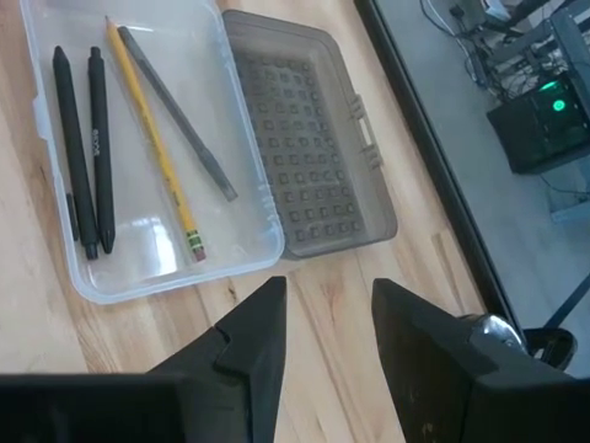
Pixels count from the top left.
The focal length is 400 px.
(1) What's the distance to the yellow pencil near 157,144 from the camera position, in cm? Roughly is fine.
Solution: About 28 cm.
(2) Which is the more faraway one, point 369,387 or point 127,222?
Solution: Point 369,387.
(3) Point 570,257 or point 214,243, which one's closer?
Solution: Point 214,243.
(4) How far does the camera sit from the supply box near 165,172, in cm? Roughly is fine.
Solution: About 28 cm.
